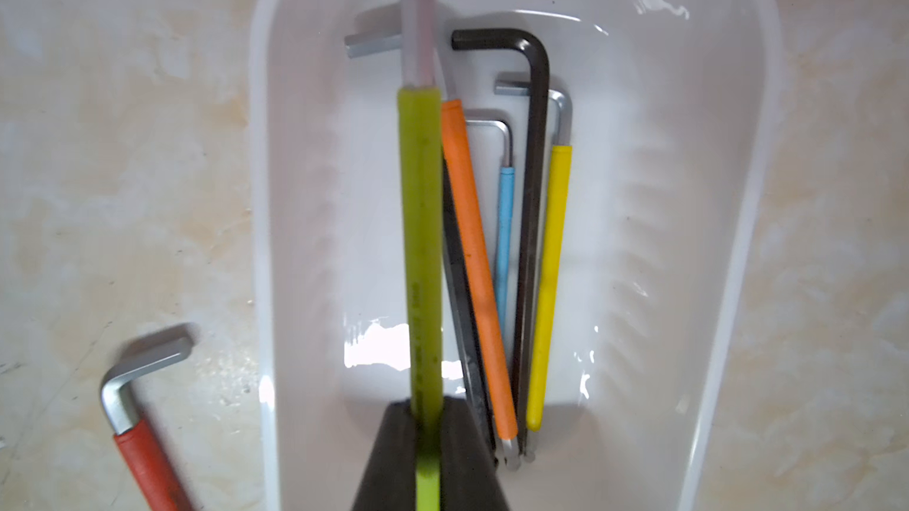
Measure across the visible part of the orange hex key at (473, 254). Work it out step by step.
True size ≈ 18.5 cm
Edges: (448, 101), (510, 469)
Size in the image = √((510 − 448)² + (469 − 101)²) = 373 px
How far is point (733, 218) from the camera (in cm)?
13.6
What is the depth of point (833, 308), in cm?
21.6
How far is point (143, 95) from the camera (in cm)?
18.5
